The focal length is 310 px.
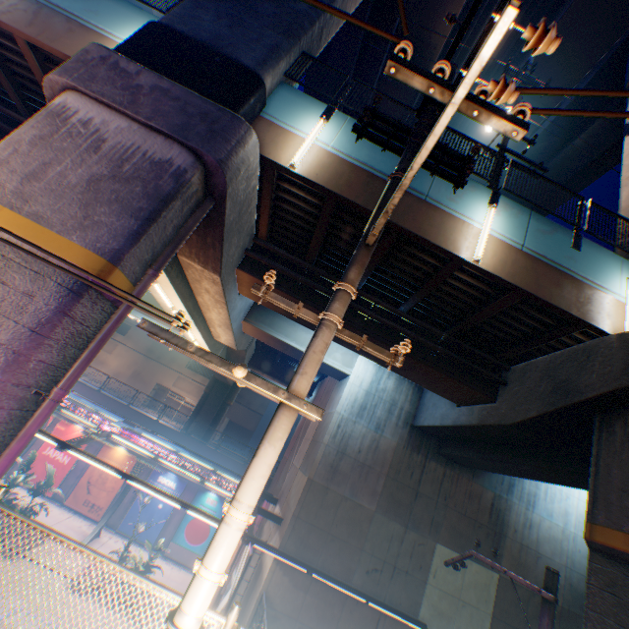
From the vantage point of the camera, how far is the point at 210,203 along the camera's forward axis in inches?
280

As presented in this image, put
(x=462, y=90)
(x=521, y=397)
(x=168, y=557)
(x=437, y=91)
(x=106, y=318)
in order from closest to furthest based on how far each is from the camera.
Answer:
(x=462, y=90), (x=437, y=91), (x=106, y=318), (x=521, y=397), (x=168, y=557)

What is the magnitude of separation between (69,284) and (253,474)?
472 cm

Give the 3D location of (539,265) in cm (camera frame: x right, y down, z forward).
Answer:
(573, -124, 803)

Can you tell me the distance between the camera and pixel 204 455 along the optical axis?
77.4 feet

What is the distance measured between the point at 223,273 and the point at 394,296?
5540 millimetres

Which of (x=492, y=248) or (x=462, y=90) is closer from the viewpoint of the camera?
(x=462, y=90)

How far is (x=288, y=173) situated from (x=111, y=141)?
3704 millimetres

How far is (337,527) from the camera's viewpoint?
514 inches

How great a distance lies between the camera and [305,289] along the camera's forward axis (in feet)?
34.3

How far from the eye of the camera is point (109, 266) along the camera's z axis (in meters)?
5.45

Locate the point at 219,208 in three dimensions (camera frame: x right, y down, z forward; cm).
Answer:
(-220, -245, 730)

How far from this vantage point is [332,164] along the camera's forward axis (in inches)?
313

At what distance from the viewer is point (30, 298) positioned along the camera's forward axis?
5.00 metres

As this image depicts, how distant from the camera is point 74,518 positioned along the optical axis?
20406 millimetres

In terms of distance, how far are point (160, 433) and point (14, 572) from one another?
1009cm

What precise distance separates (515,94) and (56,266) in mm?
4099

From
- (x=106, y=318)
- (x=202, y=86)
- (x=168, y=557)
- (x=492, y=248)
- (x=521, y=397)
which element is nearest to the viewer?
(x=106, y=318)

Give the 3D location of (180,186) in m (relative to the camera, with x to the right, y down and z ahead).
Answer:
(-2.66, -2.55, 6.25)

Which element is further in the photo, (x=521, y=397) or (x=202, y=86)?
(x=521, y=397)

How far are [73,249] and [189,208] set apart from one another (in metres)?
2.33

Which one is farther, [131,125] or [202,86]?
[202,86]

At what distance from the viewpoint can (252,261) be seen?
10.5 metres
